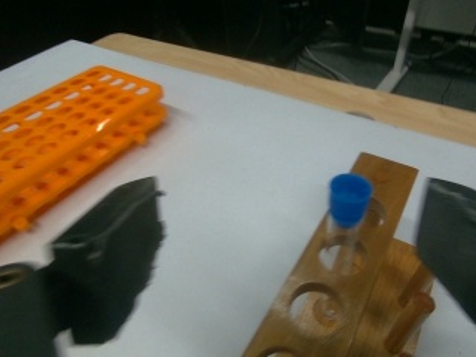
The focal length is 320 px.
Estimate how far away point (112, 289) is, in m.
0.064
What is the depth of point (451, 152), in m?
0.314
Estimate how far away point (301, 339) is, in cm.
12.5
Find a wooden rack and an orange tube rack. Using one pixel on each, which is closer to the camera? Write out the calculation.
Wooden rack: at (327, 281), depth: about 14.0 cm
Orange tube rack: at (29, 142), depth: about 30.3 cm
Compare the depths: 14.0 < 30.3
Closer: wooden rack
